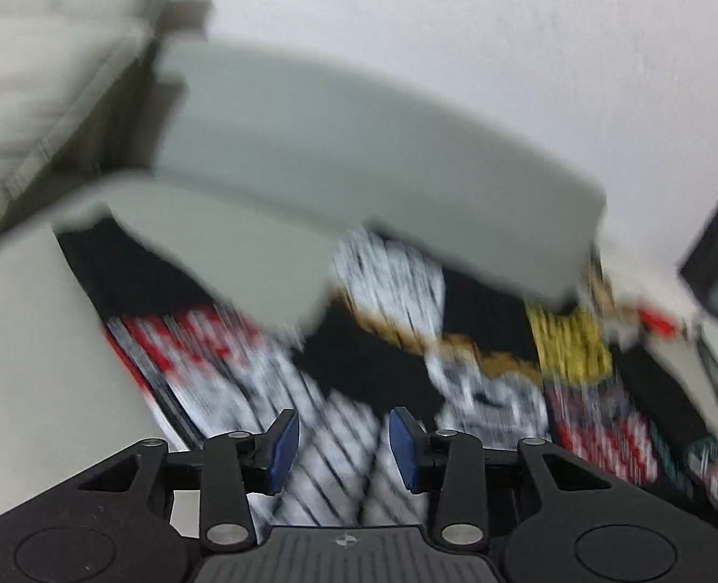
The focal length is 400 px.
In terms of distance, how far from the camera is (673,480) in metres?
0.317

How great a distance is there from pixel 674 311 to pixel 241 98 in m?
0.773

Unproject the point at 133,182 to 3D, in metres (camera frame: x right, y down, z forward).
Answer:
(-0.336, -0.172, 0.536)

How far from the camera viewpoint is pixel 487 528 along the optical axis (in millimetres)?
61

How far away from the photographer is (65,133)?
0.437 meters

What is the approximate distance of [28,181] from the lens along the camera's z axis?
0.417 metres

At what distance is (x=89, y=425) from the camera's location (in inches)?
8.83

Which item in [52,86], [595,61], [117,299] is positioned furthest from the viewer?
[595,61]

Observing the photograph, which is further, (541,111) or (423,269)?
(541,111)

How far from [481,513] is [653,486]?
41.2cm

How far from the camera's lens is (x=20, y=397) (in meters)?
0.214

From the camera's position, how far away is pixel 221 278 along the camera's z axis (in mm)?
413

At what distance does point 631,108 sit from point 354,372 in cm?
74.1

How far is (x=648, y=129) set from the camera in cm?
62.3

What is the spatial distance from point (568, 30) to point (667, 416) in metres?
0.650

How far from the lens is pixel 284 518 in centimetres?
21.0

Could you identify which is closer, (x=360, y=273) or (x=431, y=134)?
(x=360, y=273)

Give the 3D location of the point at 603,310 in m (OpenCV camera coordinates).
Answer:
(0.386, 0.022, 0.564)

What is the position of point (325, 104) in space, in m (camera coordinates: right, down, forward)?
(-0.049, -0.285, 0.576)

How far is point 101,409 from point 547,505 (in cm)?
28.1

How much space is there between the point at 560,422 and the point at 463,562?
398 millimetres

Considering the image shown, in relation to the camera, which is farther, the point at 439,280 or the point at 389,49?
the point at 389,49

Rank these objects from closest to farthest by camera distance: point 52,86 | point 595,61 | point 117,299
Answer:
1. point 117,299
2. point 52,86
3. point 595,61
